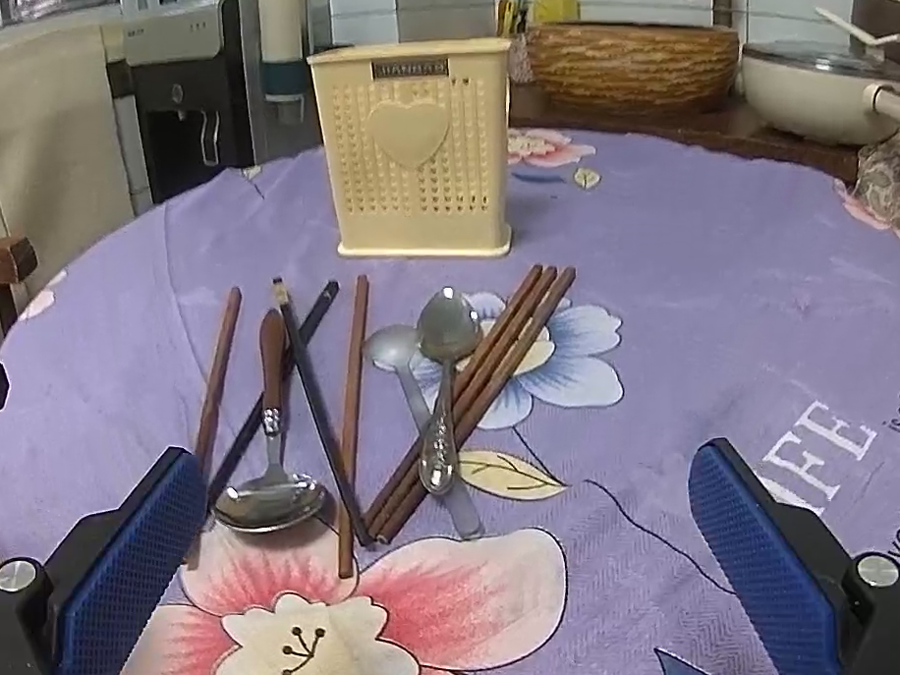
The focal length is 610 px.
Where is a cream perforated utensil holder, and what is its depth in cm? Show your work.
Location: (414, 121)
Edge pixels: (325, 148), (506, 147)
Size in pixels = √((506 - 325)² + (148 - 147)²) = 181 px
Physical size ≈ 13.3 cm
Distance from the camera = focal length × physical size / size in pixels = 610 × 13.3 / 181 = 44.8 cm
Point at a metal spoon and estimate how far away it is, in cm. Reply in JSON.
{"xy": [278, 498], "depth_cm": 22.3}
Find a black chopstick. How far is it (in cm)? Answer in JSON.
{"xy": [283, 299], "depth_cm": 38.2}
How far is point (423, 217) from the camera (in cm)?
44.9
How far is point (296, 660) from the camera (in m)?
0.166
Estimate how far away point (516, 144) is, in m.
0.747
